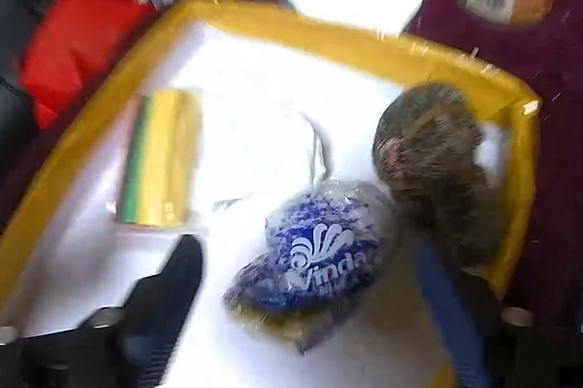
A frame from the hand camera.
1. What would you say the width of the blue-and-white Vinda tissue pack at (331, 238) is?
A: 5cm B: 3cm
A
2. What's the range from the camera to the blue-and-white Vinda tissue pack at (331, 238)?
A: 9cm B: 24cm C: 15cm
C
